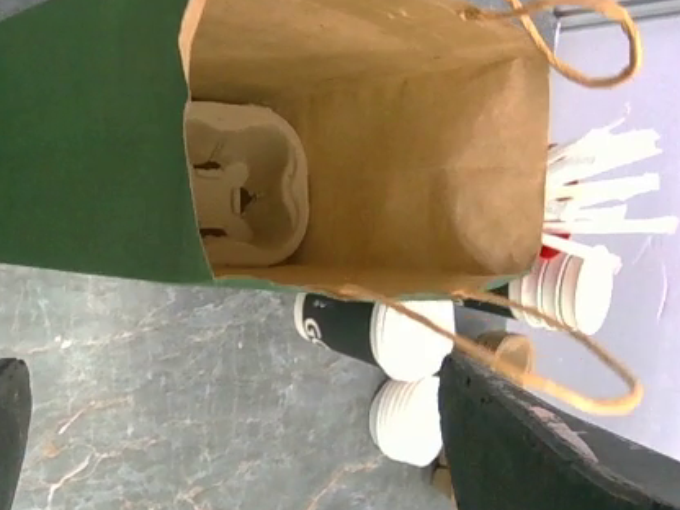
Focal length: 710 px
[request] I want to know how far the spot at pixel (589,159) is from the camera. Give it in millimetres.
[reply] About 600 millimetres.
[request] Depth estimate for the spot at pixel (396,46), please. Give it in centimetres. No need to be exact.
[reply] About 35 centimetres.
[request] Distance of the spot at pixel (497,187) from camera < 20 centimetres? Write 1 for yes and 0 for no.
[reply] 0
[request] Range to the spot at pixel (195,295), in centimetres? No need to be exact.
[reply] About 54 centimetres.
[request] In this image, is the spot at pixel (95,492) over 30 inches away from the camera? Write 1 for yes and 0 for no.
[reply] 0
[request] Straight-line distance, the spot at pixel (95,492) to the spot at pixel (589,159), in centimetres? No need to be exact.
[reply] About 46 centimetres.
